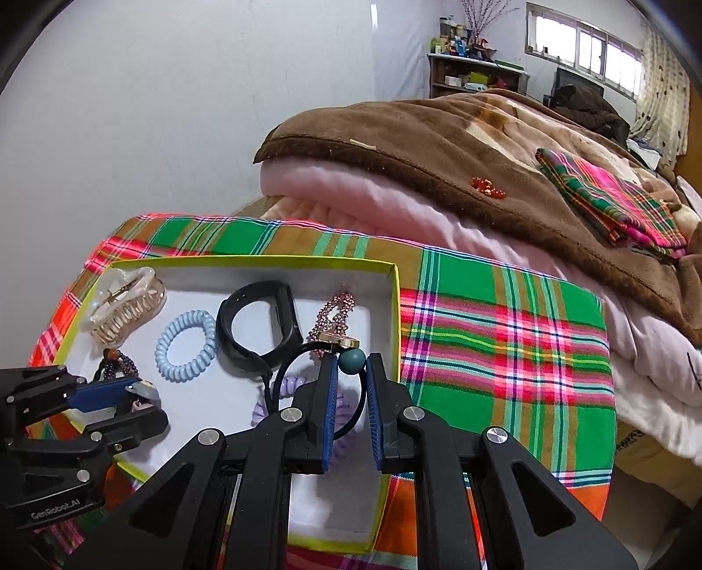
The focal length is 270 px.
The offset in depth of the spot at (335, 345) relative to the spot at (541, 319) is -3 centimeters.
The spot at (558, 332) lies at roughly 15 centimeters from the camera.
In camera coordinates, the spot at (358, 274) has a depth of 17 centimeters.
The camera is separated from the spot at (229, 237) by 23 centimeters.
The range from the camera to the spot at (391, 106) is 42 centimeters.
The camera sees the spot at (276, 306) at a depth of 18 centimeters.
